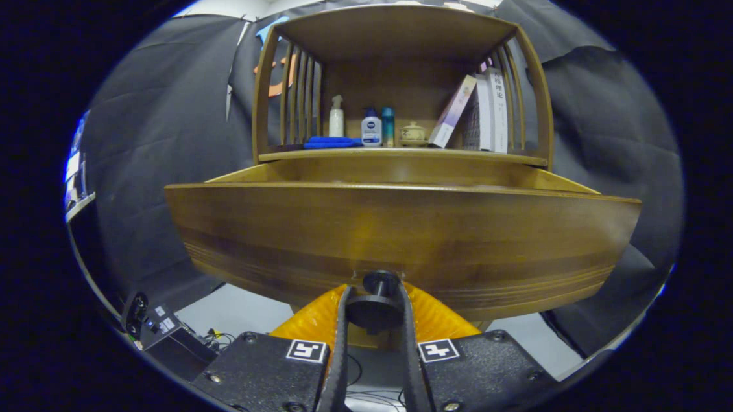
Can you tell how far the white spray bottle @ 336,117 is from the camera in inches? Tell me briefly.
Roughly 22.7 inches.
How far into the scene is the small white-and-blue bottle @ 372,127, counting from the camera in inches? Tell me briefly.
I'd say 22.3 inches.
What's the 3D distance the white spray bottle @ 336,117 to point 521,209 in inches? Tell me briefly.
Close to 23.4 inches.
